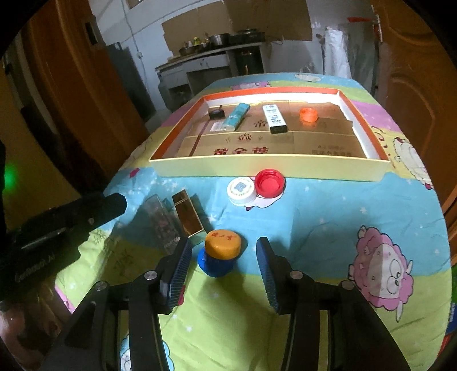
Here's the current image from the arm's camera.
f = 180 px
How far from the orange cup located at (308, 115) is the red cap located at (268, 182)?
about 14.9 cm
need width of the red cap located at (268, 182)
about 3.1 cm
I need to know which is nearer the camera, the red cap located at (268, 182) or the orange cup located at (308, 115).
the red cap
